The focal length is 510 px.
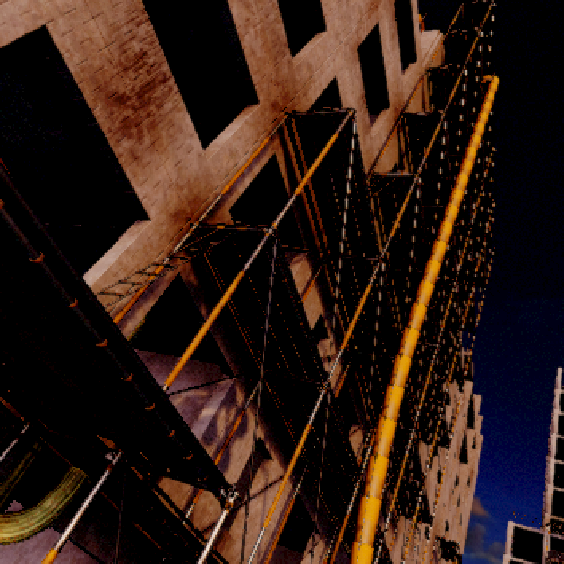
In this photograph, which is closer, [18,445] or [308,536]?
[18,445]

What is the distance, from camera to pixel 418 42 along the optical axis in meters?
20.4

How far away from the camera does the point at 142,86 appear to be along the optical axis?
7.77 m

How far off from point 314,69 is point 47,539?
11.7m

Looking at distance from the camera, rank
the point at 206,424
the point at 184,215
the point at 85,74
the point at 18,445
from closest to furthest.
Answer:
the point at 18,445 → the point at 85,74 → the point at 184,215 → the point at 206,424

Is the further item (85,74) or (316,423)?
(316,423)

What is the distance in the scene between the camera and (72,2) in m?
6.63

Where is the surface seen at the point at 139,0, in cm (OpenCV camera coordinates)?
(-205, -407, 759)

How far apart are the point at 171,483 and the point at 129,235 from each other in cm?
446

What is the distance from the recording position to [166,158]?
8.33 metres

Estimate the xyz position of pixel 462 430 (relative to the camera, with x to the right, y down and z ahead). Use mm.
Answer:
(15282, 12557, 41984)

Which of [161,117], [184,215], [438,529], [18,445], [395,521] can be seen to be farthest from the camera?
[438,529]

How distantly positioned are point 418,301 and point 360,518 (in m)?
6.52

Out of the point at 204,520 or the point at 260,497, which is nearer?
the point at 204,520

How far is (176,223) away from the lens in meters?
8.65

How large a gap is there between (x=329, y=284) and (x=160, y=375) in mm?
5367

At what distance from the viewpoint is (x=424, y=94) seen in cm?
2191

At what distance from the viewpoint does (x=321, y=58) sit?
12897 mm

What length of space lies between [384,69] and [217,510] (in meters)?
14.5

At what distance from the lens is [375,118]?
18.7 meters

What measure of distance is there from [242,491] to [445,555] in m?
28.7

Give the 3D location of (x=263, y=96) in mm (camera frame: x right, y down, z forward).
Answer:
(-355, -3846, 10709)

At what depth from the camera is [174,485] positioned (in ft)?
30.0
